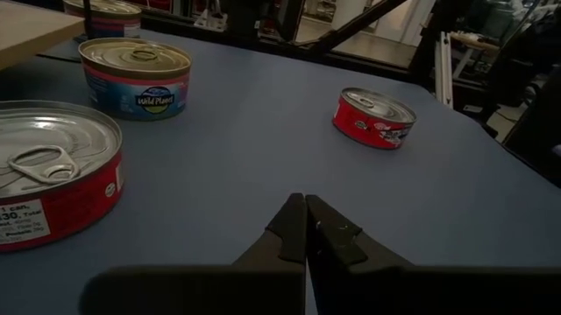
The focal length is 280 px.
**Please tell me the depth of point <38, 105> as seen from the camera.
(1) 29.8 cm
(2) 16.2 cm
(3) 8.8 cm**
(2)

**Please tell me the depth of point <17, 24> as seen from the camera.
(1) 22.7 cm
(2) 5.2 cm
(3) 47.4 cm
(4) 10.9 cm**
(1)

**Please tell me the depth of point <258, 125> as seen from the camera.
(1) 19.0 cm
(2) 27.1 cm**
(2)

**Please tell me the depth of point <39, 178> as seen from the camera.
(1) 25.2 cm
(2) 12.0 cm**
(2)

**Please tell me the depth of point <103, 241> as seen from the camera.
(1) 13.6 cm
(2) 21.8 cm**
(1)

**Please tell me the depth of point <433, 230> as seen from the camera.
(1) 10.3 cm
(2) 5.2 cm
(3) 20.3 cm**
(3)

